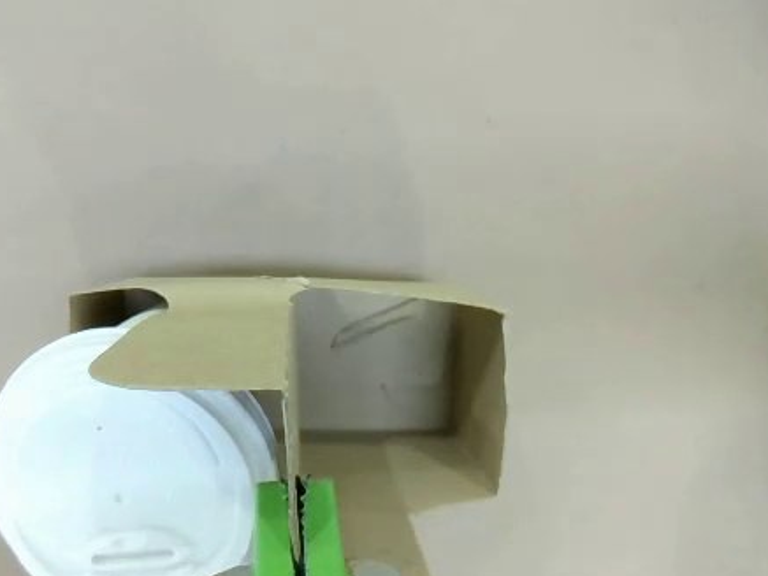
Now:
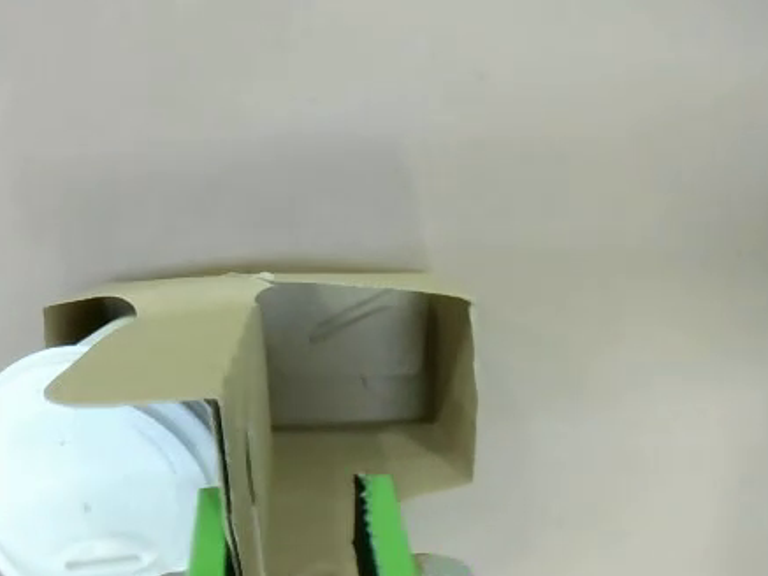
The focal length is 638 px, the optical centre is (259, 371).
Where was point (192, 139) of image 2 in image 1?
[234, 156]
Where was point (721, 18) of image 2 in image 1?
[704, 82]
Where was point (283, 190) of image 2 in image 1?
[313, 210]
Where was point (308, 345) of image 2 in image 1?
[324, 350]
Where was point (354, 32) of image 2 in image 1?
[385, 74]
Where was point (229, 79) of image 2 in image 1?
[271, 106]
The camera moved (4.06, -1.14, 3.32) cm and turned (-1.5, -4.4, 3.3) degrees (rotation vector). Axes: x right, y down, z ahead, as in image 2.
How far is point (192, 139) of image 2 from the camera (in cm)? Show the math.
Match in image 1: (234, 156)
Lens distortion: too large to triangulate
Depth ≈ 32.0 cm
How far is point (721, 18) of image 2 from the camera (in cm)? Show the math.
Match in image 1: (704, 82)
Lens distortion: too large to triangulate
Depth ≈ 28.0 cm
